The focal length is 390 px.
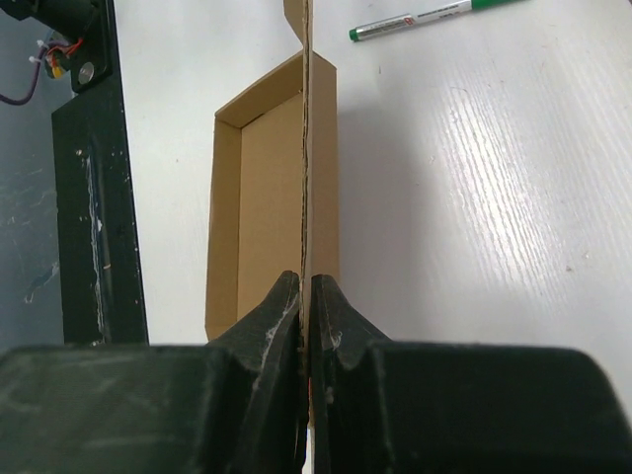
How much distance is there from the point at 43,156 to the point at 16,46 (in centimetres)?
22.7

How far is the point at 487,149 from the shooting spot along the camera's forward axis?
0.922ft

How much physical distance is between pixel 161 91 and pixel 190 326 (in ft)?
0.888

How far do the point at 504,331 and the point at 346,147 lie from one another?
186 mm

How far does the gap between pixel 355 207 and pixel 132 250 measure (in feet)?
0.865

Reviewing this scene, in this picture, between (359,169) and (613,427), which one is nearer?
(613,427)

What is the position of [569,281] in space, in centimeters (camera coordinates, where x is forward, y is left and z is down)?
(24.8, -16.5, 3.1)

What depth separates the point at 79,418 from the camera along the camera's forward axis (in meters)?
0.030

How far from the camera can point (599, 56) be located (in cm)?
25.8

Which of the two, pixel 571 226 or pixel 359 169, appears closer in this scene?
pixel 571 226

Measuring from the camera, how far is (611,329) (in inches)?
9.26

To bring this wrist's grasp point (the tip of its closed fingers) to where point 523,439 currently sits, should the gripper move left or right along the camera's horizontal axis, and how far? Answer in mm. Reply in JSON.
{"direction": "right", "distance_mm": 19}

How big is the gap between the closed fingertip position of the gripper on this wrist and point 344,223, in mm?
177

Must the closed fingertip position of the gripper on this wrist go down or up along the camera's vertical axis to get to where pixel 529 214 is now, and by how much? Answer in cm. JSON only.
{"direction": "up", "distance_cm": 3.2}

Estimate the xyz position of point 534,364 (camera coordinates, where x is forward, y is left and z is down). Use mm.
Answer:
(33, -19, 11)

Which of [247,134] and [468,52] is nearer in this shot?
[468,52]

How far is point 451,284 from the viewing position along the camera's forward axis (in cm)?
27.9

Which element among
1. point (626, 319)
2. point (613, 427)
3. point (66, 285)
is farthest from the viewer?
point (66, 285)

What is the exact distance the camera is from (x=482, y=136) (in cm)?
28.4

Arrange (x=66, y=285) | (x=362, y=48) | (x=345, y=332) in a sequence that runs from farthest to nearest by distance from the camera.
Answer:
(x=66, y=285), (x=362, y=48), (x=345, y=332)

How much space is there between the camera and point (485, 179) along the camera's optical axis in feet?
0.915

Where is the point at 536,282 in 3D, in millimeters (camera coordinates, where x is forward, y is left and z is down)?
(256, -149, 33)

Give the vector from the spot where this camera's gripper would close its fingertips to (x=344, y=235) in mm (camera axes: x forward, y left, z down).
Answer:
(171, -28, -17)

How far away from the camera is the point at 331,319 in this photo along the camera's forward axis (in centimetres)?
9.5

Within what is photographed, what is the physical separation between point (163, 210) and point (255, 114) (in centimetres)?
15.2

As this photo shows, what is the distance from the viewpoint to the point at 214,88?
0.410 meters
